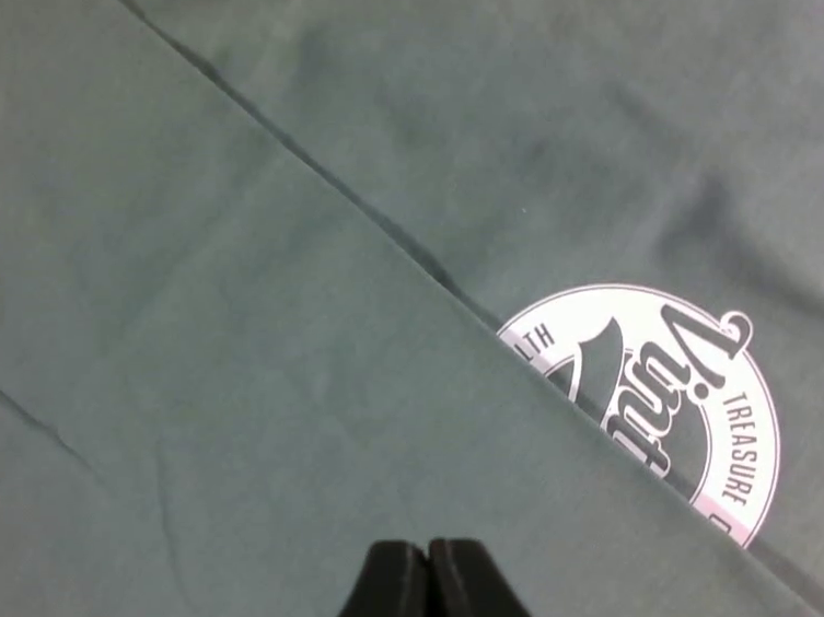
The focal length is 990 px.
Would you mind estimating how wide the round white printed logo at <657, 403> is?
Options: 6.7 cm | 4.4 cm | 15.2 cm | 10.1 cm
4.4 cm
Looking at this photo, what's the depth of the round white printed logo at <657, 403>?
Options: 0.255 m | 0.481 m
0.255 m
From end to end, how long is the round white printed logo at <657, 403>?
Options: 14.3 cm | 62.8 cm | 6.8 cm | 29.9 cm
6.8 cm
